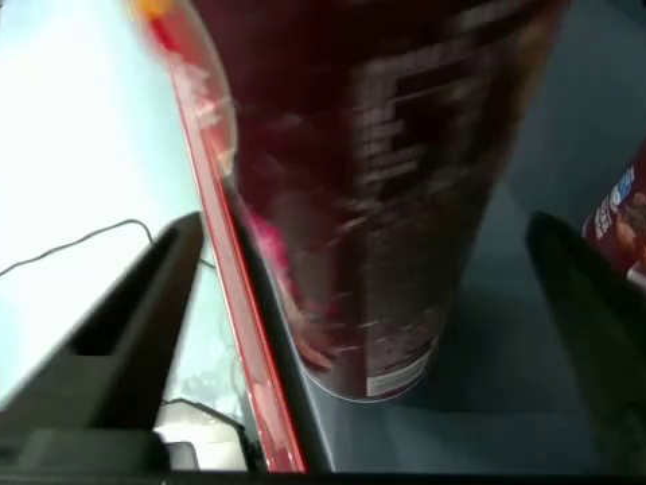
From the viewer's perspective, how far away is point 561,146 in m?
0.237

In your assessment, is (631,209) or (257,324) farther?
(257,324)

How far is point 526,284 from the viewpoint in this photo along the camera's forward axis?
19.2cm

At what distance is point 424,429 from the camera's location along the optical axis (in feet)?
0.542

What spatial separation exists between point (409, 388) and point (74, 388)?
13.1 centimetres

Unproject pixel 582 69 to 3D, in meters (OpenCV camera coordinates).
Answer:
(0.158, -0.106, 0.267)

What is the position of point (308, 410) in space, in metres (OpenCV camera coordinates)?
(-0.006, 0.068, 0.178)

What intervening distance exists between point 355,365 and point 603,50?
26.5cm

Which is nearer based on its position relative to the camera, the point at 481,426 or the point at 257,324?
the point at 481,426

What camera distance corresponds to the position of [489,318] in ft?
0.611

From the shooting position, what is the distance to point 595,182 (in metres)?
0.222

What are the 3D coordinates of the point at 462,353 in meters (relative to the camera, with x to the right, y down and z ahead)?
(0.057, 0.046, 0.181)

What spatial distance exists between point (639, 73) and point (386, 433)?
25.4 cm

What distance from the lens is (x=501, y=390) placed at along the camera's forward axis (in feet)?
0.556

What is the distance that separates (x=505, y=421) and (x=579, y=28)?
0.260m

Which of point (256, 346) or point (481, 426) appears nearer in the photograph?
point (481, 426)

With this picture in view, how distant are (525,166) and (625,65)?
104 mm

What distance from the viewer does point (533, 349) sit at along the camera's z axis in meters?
0.176

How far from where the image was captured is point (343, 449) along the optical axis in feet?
0.541

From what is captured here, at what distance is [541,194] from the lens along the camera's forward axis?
0.222m
